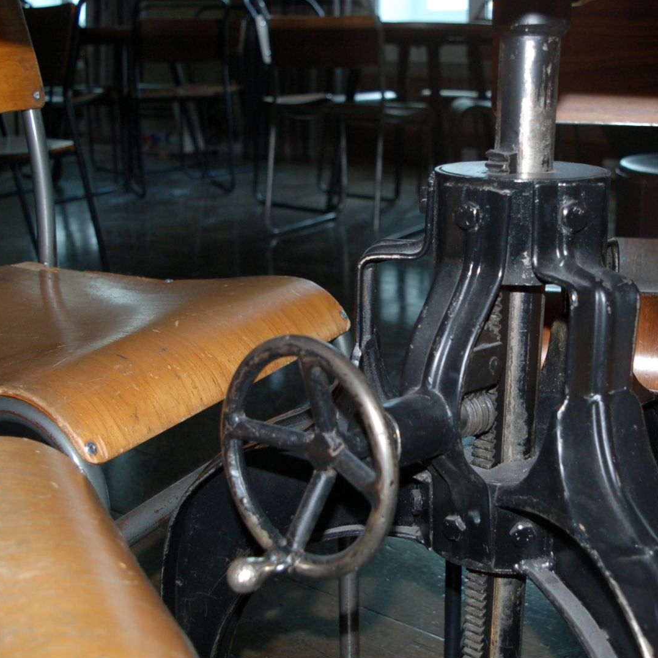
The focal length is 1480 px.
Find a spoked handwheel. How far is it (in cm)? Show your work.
Position in the image: (320, 460)
Edge pixels: (306, 575), (314, 340)
Span in pixels = √((314 − 306)² + (575 − 340)²) = 235 px
Real span ≈ 18.3 cm
Depth = focal length × real span / span in pixels = 1480 × 18.3 / 235 = 115.3 cm
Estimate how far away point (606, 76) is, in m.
1.884
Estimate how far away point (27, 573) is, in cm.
104.9
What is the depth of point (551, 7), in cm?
130.8
